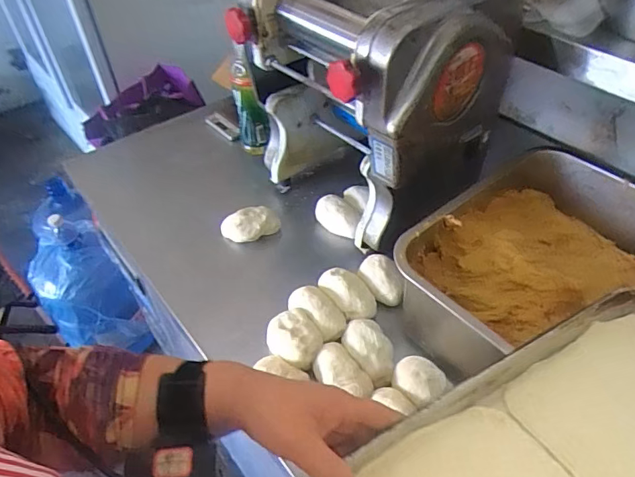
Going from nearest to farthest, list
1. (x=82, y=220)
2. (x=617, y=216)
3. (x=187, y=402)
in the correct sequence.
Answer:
1. (x=187, y=402)
2. (x=617, y=216)
3. (x=82, y=220)

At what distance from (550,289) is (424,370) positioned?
176 millimetres

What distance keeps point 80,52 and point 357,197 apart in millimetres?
1052

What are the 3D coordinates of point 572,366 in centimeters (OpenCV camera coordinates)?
(22.9, 11.5, 41.9)

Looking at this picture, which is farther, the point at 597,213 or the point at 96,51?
the point at 96,51

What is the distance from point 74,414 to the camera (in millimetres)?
343

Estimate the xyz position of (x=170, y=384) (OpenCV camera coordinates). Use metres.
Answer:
(-0.113, 0.112, 0.358)

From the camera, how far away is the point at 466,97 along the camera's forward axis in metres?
0.590

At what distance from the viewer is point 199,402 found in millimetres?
356

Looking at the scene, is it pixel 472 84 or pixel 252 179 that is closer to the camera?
pixel 472 84

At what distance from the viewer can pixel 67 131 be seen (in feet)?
7.136

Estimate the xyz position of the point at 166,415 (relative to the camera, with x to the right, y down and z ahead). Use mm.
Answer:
(-114, 134, 354)

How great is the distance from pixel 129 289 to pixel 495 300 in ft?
3.181

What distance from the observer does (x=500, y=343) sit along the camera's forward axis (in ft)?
1.530

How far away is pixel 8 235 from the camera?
6.170 ft

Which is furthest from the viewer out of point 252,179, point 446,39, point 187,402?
point 252,179

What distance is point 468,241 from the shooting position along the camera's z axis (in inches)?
24.18

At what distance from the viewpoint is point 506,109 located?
1.003 metres

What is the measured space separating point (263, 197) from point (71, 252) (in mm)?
689

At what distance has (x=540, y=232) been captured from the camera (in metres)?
0.633

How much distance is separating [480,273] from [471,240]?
5.0cm

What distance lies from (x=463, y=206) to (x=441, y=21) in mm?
229

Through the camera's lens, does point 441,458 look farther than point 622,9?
No
